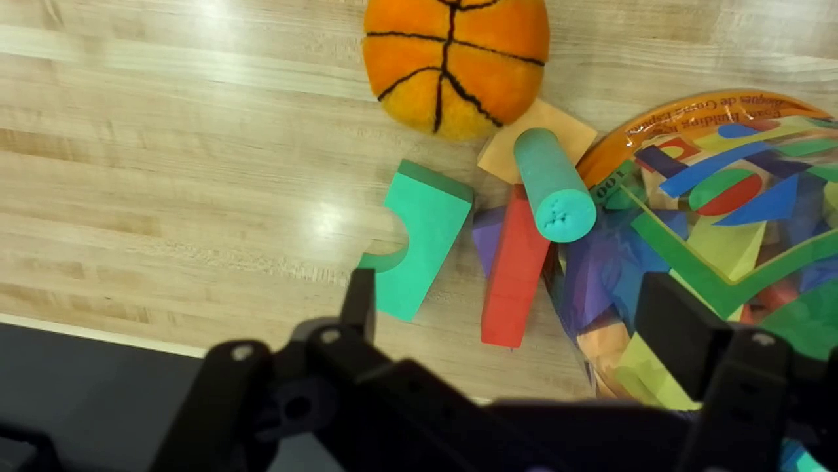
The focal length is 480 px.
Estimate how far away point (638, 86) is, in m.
0.401
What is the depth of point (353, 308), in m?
0.129
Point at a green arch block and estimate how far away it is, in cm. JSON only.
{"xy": [422, 242], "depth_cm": 45.8}
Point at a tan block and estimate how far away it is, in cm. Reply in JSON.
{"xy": [507, 154], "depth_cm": 42.3}
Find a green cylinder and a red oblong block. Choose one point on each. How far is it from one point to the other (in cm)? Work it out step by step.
Green cylinder: at (553, 183), depth ≈ 31.0 cm
Red oblong block: at (513, 288), depth ≈ 42.0 cm
Difference in the image plane ≈ 8.0 cm
Depth difference = 42.0 − 31.0 = 11.0 cm
Straight-line distance = √(difference in the image plane² + depth difference²) = √(8.0² + 11.0²) = 13.6 cm
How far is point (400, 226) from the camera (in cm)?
49.5
